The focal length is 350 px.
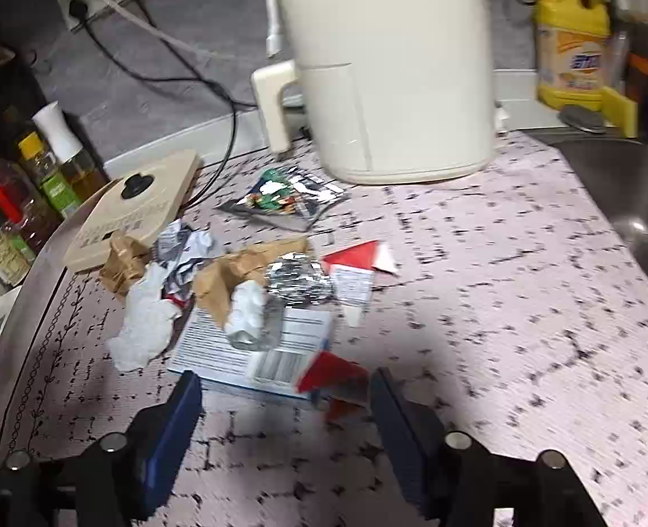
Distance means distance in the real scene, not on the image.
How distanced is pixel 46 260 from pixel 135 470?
0.473 m

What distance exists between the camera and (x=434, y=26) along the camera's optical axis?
0.228 metres

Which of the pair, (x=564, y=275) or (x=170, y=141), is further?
(x=170, y=141)

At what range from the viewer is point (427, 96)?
273 mm

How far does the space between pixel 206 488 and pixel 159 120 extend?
0.533 metres

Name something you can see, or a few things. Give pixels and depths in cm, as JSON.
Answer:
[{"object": "carton", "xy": [250, 349], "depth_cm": 21.5}]

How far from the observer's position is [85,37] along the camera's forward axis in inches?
14.23

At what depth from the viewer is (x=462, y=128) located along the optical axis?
29.6cm

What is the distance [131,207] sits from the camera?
0.407 m

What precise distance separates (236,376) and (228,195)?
0.272 metres

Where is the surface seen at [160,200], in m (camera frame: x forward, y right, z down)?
(0.396, -0.201, -0.081)

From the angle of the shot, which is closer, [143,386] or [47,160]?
[143,386]

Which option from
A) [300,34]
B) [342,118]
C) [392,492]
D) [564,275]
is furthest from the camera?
[342,118]

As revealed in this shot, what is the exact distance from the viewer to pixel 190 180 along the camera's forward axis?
1.448ft

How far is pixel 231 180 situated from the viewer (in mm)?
446

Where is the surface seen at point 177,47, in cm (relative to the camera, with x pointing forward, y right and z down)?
(41.5, -20.6, -32.8)

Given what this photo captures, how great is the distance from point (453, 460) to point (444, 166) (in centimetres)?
30.3

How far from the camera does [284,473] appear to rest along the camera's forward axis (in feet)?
0.580
